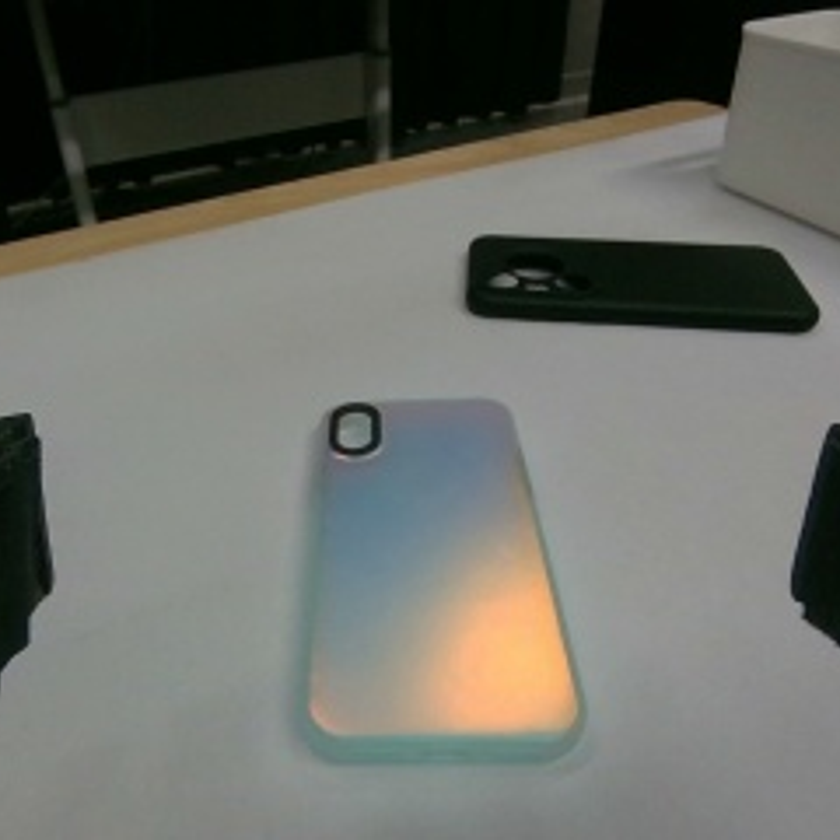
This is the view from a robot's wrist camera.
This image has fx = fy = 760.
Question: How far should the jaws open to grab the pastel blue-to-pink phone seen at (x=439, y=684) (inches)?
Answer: 3.0

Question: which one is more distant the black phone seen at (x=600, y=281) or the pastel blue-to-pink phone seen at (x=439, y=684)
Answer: black phone

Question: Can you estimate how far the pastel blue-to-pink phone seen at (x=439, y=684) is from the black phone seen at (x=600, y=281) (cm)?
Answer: 23.9

